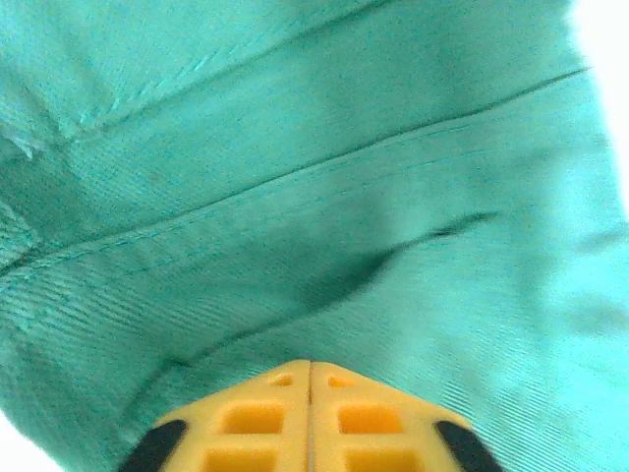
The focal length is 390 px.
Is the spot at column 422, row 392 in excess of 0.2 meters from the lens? nope
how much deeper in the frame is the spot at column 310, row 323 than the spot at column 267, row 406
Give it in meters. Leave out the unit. 0.035
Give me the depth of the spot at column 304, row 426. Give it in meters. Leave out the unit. 0.063
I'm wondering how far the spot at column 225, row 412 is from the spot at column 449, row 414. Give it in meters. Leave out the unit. 0.039
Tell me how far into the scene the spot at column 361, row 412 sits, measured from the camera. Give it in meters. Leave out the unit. 0.071
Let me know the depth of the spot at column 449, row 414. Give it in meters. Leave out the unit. 0.067
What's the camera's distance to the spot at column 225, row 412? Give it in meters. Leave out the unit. 0.069
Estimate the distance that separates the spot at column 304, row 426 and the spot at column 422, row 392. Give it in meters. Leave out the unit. 0.063
